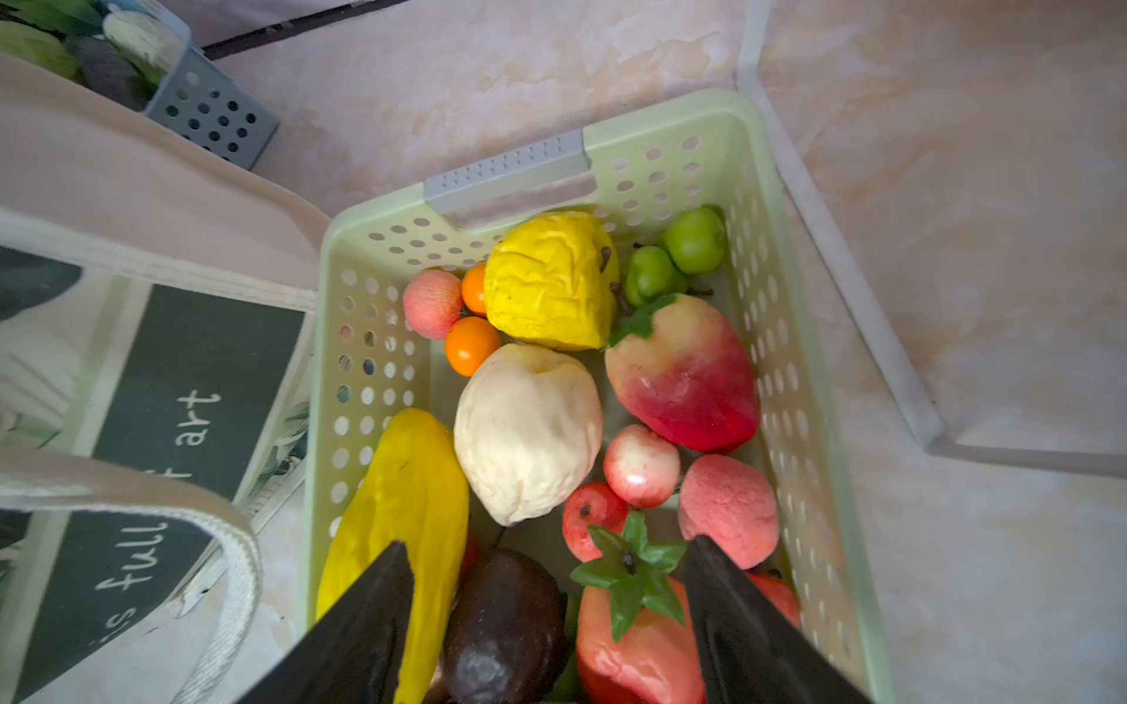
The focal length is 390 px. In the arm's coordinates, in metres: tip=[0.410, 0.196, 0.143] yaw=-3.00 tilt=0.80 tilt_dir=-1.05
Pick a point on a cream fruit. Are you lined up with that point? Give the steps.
Cream fruit: at (527, 427)
Spot straight below the gripper: (619, 504)
Gap right in the image ≈ -0.030 m
Gap up in the image ≈ 0.033 m
Image right, in the arm's axes = (cos(yaw), sin(yaw)) = (cos(-3.00), sin(-3.00)) = (-0.990, -0.141)
Image up, in the arm's axes = (-sin(yaw), cos(yaw)) = (0.141, -0.990)
Move = gap right * image right + gap up * image up = -0.030 * (-0.990, -0.141) + 0.033 * (0.141, -0.990) = (0.034, -0.028) m
New position = tip + move = (0.410, 0.196) + (0.034, -0.028) = (0.444, 0.168) m
Length of the move = sqrt(0.034^2 + (-0.028)^2) = 0.044 m
Lined up (within 0.02 m)? 0.044 >= 0.02, so no
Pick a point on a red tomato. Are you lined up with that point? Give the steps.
Red tomato: at (640, 640)
Spot straight below the gripper: (619, 504)
Gap right in the image ≈ 0.010 m
Gap up in the image ≈ -0.043 m
Image right, in the arm's axes = (cos(yaw), sin(yaw)) = (cos(-3.00), sin(-3.00)) = (-0.990, -0.141)
Image up, in the arm's axes = (-sin(yaw), cos(yaw)) = (0.141, -0.990)
Move = gap right * image right + gap up * image up = 0.010 * (-0.990, -0.141) + (-0.043) * (0.141, -0.990) = (-0.016, 0.041) m
New position = tip + move = (0.410, 0.196) + (-0.016, 0.041) = (0.394, 0.237) m
Length of the move = sqrt((-0.016)^2 + 0.041^2) = 0.044 m
Lined up (within 0.02 m)? 0.044 >= 0.02, so no
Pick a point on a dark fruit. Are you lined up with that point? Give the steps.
Dark fruit: at (506, 622)
Spot straight below the gripper: (619, 504)
Gap right in the image ≈ -0.042 m
Gap up in the image ≈ -0.040 m
Image right, in the arm's axes = (cos(yaw), sin(yaw)) = (cos(-3.00), sin(-3.00)) = (-0.990, -0.141)
Image up, in the arm's axes = (-sin(yaw), cos(yaw)) = (0.141, -0.990)
Move = gap right * image right + gap up * image up = -0.042 * (-0.990, -0.141) + (-0.040) * (0.141, -0.990) = (0.036, 0.046) m
New position = tip + move = (0.410, 0.196) + (0.036, 0.046) = (0.446, 0.242) m
Length of the move = sqrt(0.036^2 + 0.046^2) = 0.058 m
Lined up (within 0.02 m)? 0.058 >= 0.02, so no
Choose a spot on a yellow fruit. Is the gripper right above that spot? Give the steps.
Yellow fruit: at (549, 280)
Spot straight below the gripper: (619, 504)
Gap right in the image ≈ -0.019 m
Gap up in the image ≈ 0.093 m
Image right, in the arm's axes = (cos(yaw), sin(yaw)) = (cos(-3.00), sin(-3.00)) = (-0.990, -0.141)
Image up, in the arm's axes = (-sin(yaw), cos(yaw)) = (0.141, -0.990)
Move = gap right * image right + gap up * image up = -0.019 * (-0.990, -0.141) + 0.093 * (0.141, -0.990) = (0.032, -0.089) m
New position = tip + move = (0.410, 0.196) + (0.032, -0.089) = (0.442, 0.107) m
Length of the move = sqrt(0.032^2 + (-0.089)^2) = 0.095 m
Lined up (within 0.02 m)? 0.095 >= 0.02, so no
